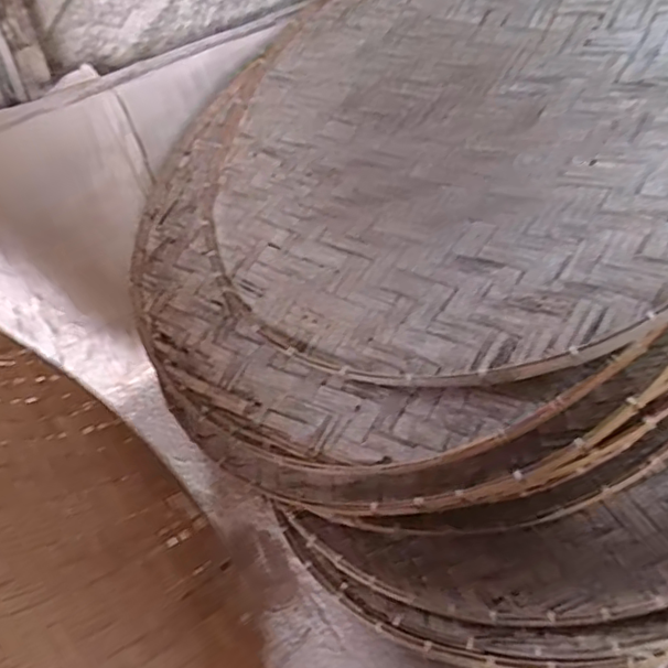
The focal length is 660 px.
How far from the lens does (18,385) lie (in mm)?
784

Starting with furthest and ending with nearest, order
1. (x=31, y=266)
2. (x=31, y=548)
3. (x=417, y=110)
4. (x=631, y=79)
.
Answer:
(x=31, y=266) → (x=417, y=110) → (x=631, y=79) → (x=31, y=548)

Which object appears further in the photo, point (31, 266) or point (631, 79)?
point (31, 266)

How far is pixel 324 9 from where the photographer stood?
3.243 ft

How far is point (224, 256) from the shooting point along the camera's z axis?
2.917 feet

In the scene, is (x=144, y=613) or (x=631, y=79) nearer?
(x=144, y=613)

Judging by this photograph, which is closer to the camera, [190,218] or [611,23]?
[611,23]

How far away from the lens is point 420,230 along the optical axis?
0.781 m

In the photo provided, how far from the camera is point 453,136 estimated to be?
832 millimetres

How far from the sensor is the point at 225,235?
90.6 centimetres

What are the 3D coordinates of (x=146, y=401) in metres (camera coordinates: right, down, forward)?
(-0.305, 0.110, 1.037)

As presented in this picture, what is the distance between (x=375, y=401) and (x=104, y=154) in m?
0.611

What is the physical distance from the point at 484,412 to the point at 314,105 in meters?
0.514

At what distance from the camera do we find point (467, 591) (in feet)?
2.335

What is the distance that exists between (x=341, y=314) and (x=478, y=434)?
215mm

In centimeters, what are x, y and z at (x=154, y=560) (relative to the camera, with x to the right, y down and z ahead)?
(-21.0, 26.4, 74.5)

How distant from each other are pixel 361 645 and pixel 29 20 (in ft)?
3.047

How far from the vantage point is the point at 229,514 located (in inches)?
34.59

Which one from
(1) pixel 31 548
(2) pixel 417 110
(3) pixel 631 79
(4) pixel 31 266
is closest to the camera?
(1) pixel 31 548

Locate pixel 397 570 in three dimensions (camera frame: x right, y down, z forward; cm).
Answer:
(6.9, 26.7, 74.2)

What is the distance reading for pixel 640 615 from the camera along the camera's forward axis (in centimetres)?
62.4

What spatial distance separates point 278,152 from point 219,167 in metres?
0.093

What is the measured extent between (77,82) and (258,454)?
0.654 m
